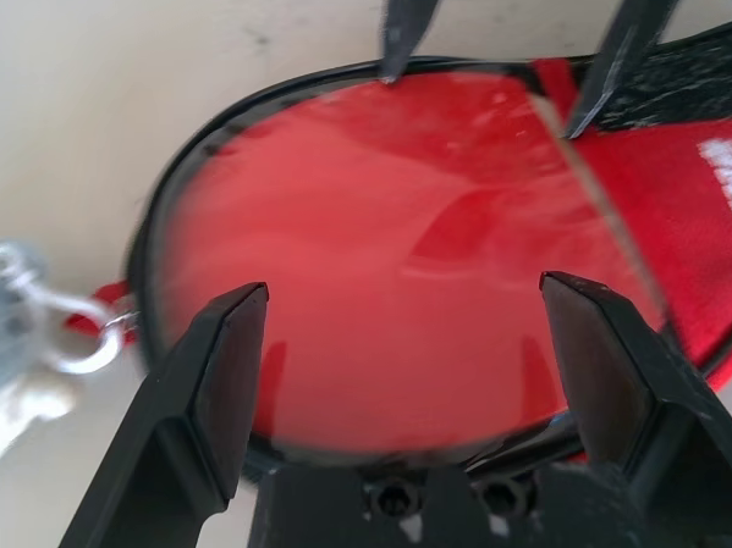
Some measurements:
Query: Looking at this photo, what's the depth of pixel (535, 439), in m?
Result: That's 0.110 m.
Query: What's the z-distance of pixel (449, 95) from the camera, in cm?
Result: It's roughly 17.0 cm from the lens.
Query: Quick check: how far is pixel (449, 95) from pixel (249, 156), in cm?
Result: Best guess: 7.3 cm.
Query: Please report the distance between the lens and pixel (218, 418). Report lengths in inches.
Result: 3.4 in from the camera.
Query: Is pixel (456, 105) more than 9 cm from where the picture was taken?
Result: yep
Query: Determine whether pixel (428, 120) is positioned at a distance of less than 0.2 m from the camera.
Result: yep
